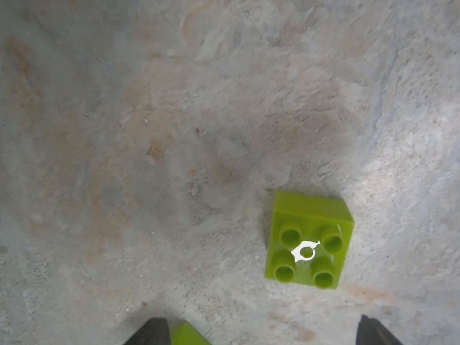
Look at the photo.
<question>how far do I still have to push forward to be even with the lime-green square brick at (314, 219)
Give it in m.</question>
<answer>0.022 m</answer>
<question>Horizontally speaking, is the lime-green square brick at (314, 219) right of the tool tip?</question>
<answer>Yes</answer>
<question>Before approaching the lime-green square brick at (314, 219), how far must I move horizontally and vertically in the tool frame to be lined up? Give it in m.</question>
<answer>Right 0.019 m, then up 0.030 m</answer>
